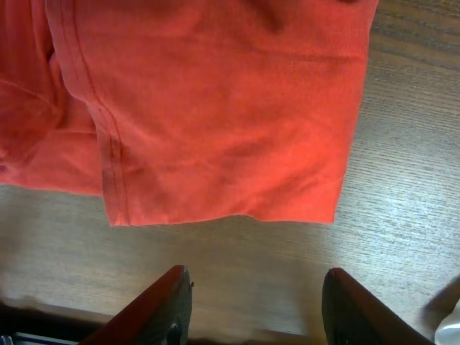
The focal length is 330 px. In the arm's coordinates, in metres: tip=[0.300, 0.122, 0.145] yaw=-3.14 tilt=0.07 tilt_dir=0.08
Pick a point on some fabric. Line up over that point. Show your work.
Fabric: at (160, 96)
Spot straight below the gripper: (270, 132)
Gap right in the picture ≈ -0.070 m
Gap up in the picture ≈ 0.024 m
Picture right, in the arm's axes = (cos(yaw), sin(yaw)) = (cos(-3.14), sin(-3.14)) = (-1.000, -0.002)
Picture up, in the arm's axes = (-sin(yaw), cos(yaw)) = (0.002, -1.000)
Move = gap right × picture right + gap up × picture up = -0.070 × (-1.000, -0.002) + 0.024 × (0.002, -1.000) = (0.070, -0.024) m
Target = tip + move = (0.300, 0.122) + (0.070, -0.024) = (0.370, 0.098) m
Distance to move = √(0.070² + (-0.024)²) = 0.074 m
Lined up already (within 0.02 m)? 0.074 ≥ 0.02, so no
